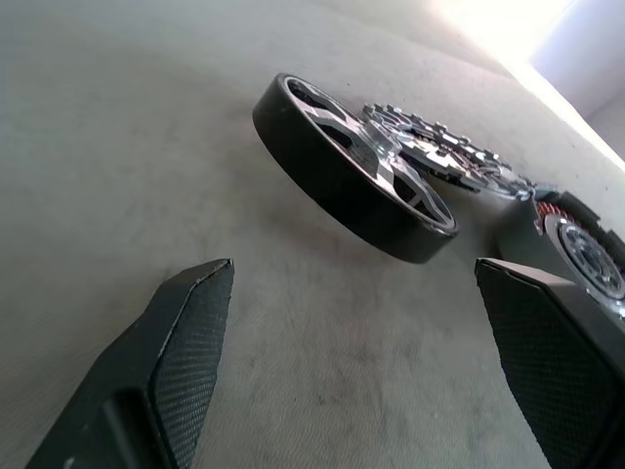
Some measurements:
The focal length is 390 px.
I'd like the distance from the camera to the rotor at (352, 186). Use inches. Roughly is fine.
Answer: about 5 in
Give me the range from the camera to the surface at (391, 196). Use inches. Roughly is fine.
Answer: about 5 in
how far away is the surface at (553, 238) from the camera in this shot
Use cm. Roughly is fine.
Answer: about 17 cm
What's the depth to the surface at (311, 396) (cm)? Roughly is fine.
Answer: about 10 cm
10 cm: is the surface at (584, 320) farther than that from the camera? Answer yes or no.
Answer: no
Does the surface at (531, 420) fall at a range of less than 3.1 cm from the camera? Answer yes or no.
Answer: no
